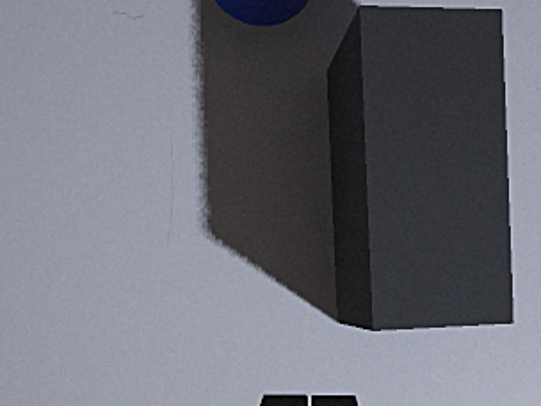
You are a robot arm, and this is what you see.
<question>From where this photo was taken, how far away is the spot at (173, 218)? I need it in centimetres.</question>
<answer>25.1 cm</answer>
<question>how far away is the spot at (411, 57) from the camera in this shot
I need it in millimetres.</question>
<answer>208 mm</answer>
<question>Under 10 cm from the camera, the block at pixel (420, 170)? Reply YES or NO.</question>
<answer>NO</answer>
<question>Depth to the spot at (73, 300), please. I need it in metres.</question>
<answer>0.242 m</answer>
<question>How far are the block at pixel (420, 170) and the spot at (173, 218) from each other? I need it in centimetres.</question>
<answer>10.3 cm</answer>
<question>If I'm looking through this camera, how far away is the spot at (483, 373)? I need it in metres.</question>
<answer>0.252 m</answer>
